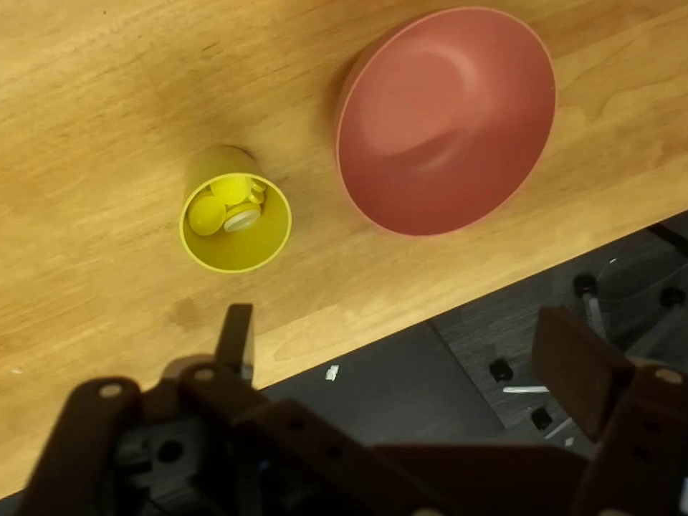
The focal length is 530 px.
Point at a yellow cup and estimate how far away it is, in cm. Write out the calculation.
Location: (238, 251)
Endpoints: (185, 202), (291, 221)
Span in pixels = √((291 - 185)² + (221 - 202)²) = 108 px
Physical span ≈ 7.8 cm
Distance from the camera = focal length × physical span / span in pixels = 530 × 7.8 / 108 = 38.3 cm
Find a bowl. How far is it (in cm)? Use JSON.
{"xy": [445, 117], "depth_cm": 43.9}
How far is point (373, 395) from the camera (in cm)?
118.5
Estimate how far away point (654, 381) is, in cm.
11.3
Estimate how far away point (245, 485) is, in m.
0.097
